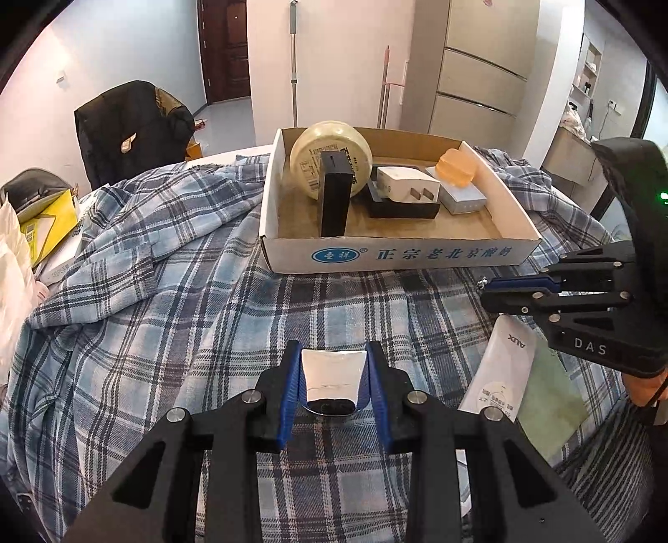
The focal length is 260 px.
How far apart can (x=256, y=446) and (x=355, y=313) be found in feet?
0.361

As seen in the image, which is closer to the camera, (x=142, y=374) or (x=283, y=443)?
(x=283, y=443)

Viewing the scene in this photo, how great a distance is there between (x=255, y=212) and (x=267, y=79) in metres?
1.455

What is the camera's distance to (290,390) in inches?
3.41

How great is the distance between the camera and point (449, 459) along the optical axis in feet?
0.161

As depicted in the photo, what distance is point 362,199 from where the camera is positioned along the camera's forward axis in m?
0.241

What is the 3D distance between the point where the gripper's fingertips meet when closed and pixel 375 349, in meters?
0.028

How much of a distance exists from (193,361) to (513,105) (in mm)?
1609

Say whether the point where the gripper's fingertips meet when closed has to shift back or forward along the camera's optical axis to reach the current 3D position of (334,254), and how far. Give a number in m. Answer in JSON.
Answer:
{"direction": "forward", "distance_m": 0.037}

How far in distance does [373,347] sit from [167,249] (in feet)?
0.620

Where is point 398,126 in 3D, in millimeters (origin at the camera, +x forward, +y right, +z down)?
(1427, 425, -1023)

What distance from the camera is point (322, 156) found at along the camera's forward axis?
162 millimetres

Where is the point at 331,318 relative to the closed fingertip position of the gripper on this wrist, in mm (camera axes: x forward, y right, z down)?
(32, -1, -12)

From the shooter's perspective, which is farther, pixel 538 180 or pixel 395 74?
pixel 395 74

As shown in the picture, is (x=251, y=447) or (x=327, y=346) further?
(x=327, y=346)

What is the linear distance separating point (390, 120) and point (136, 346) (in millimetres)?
1736

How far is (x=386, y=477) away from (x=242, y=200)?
0.255 m

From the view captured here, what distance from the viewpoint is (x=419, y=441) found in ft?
0.203

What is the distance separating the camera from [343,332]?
0.520 ft

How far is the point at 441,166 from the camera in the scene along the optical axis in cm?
23.5

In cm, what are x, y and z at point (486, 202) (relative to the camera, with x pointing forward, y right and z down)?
(24.9, 17.6, -9.2)

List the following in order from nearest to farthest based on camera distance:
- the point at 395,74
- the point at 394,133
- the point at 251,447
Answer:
the point at 251,447, the point at 394,133, the point at 395,74

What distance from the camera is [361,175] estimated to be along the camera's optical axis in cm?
20.6

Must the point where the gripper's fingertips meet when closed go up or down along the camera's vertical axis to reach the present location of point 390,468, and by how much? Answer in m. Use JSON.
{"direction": "down", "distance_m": 0.065}

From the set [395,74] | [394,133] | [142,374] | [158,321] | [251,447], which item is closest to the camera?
[251,447]

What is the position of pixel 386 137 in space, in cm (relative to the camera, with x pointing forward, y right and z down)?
(27.2, 6.4, -17.5)

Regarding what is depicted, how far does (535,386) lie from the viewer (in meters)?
0.130
